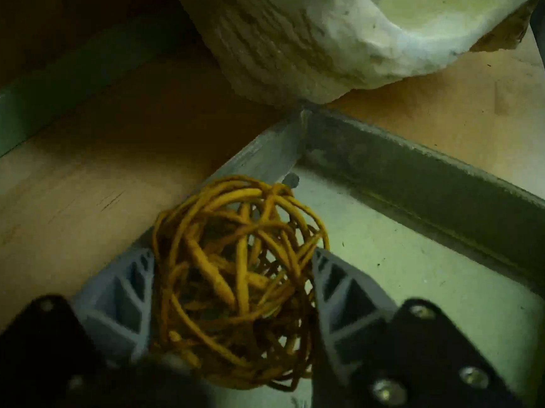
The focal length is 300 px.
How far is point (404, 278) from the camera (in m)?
0.155
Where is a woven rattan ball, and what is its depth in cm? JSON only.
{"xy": [235, 312], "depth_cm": 9.8}
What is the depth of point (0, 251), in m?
0.195
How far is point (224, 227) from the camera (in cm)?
11.7
